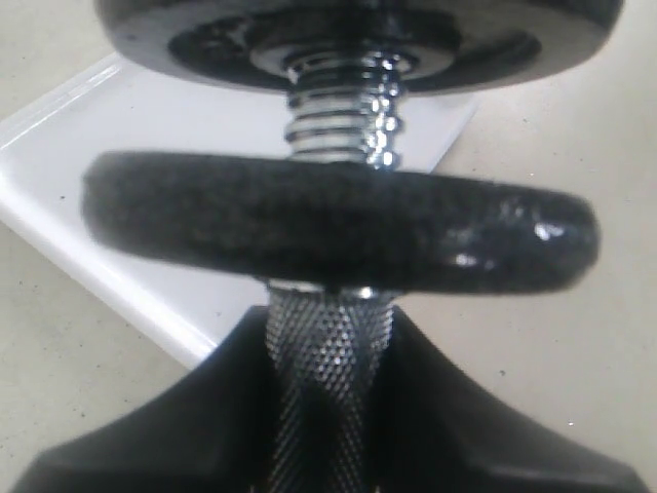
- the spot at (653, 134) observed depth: 0.35 m
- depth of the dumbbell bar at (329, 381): 0.09 m
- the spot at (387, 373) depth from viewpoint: 0.10 m
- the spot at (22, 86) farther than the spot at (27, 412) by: 0.10 m
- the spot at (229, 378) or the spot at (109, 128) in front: The spot at (229, 378)
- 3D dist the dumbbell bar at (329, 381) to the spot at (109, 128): 0.27 m
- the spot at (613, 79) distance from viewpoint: 0.38 m
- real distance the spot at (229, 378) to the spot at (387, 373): 0.03 m
